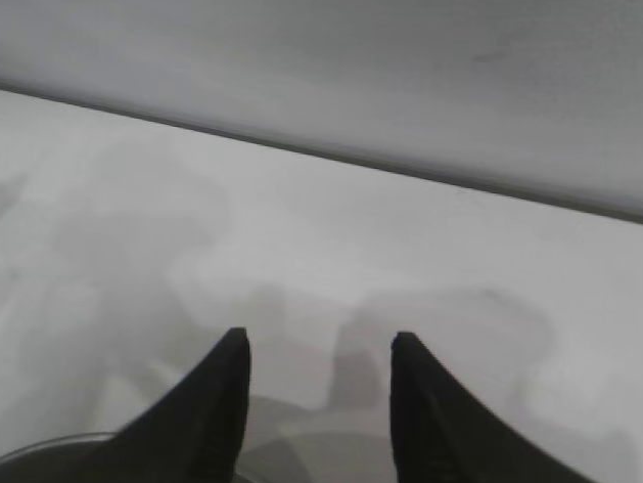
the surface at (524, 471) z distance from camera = 7 cm.
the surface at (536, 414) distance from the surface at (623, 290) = 7 cm.
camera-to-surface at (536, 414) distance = 21 cm.
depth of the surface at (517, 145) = 28 cm.
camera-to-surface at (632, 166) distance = 26 cm.
